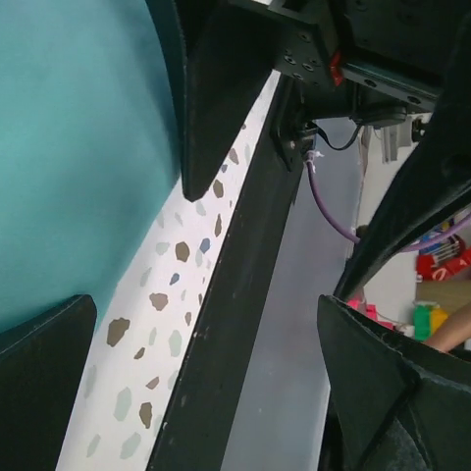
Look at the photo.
In this picture, the teal fabric near (x=40, y=156) is left of the gripper or right? -> left
Say the depth of the teal fabric near (x=40, y=156). -> 129 mm
